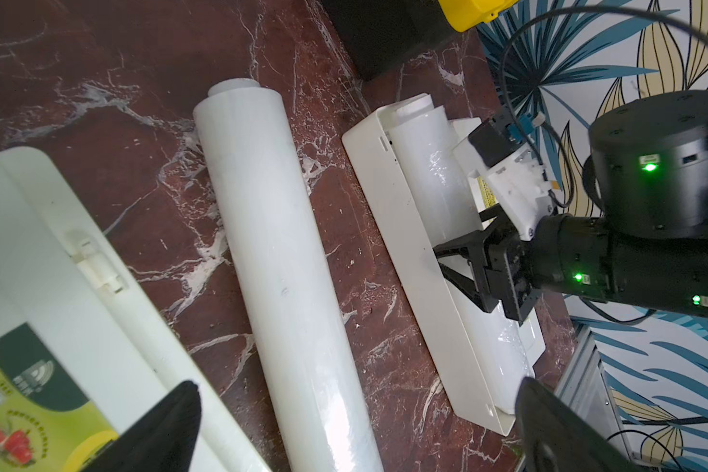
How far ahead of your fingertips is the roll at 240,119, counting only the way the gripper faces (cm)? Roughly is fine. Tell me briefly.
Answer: Roughly 16 centimeters ahead of the tips.
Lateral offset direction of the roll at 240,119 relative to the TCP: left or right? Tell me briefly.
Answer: Should be left.
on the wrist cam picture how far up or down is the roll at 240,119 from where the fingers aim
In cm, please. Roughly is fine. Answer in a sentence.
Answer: Go 4 centimeters up.
